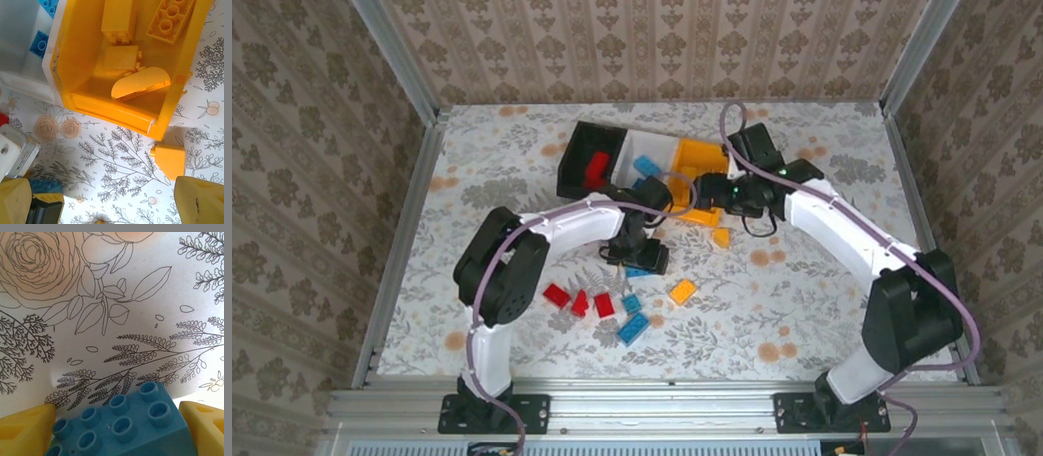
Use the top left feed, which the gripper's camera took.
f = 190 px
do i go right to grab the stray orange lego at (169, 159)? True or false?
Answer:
true
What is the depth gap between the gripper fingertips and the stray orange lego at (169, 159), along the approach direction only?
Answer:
about 82 mm
